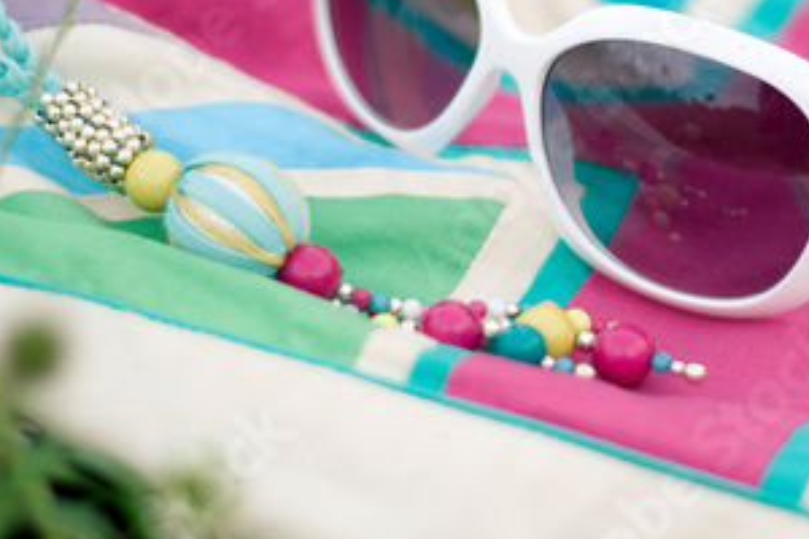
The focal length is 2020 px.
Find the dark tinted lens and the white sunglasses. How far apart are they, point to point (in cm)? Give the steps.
Dark tinted lens: pixel (683, 165), depth ≈ 40.5 cm
White sunglasses: pixel (621, 84), depth ≈ 40.1 cm
Gap across the image ≈ 2.0 cm
Depth gap = 40.5 - 40.1 = 0.4 cm
Distance = √(gap across the image² + depth gap²) = √(2.0² + 0.4²) = 2.0 cm
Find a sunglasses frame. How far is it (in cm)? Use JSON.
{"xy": [729, 47], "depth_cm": 38.5}
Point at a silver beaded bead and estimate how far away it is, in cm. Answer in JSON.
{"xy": [93, 133], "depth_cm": 39.2}
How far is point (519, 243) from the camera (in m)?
0.42
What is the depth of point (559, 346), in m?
0.39
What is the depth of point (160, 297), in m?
0.36
